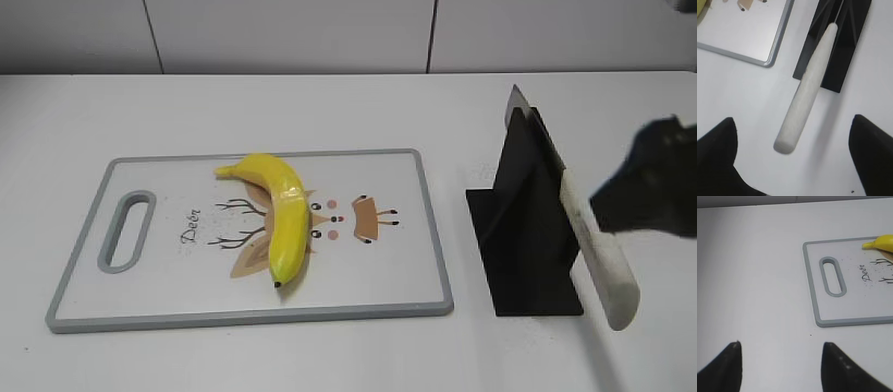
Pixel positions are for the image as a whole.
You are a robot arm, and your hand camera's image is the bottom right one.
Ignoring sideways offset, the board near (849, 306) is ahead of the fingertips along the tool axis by 27 cm.
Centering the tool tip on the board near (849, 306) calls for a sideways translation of 12 cm to the right.
